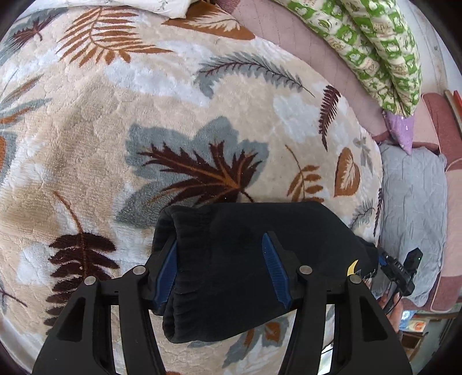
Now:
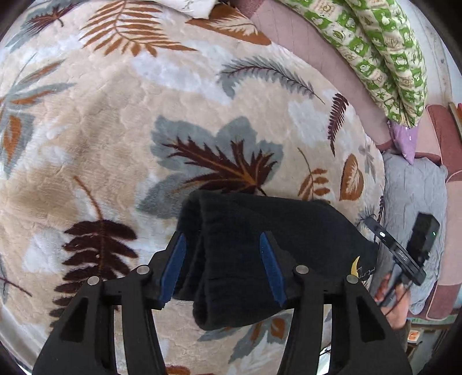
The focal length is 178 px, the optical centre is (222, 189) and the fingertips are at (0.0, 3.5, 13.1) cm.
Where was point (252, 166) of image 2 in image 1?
[234, 168]
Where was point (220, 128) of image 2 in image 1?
[198, 131]
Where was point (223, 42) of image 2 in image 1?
[201, 40]
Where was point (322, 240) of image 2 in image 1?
[315, 240]
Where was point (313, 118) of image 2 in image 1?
[302, 112]
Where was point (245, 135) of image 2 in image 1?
[225, 136]
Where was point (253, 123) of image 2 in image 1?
[234, 123]
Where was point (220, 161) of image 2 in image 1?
[198, 165]
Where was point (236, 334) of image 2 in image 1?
[228, 340]
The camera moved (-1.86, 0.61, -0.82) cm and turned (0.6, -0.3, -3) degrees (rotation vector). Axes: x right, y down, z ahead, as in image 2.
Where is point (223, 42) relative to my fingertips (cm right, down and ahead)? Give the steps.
In image 1: (201, 40)
Lens distortion: too large to triangulate
Estimated depth ≈ 19.2 cm
Right of the camera ≈ 0.1 cm
Down from the camera ≈ -21.1 cm
Offset = (right, down, depth) − fingertips = (0.1, -21.1, 19.2) − (0.0, 3.5, 13.1) = (0.1, -24.6, 6.1) cm
Is that point where the fingertips would close? no
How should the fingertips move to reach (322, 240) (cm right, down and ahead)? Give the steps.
In image 1: (315, 240)
Lens distortion: too large to triangulate
Estimated depth ≈ 22.2 cm
Right of the camera ≈ 14.6 cm
Down from the camera ≈ 7.5 cm
Offset = (right, down, depth) − fingertips = (14.6, 7.5, 22.2) − (0.0, 3.5, 13.1) = (14.6, 4.0, 9.1) cm
Is that point where the fingertips would close? no
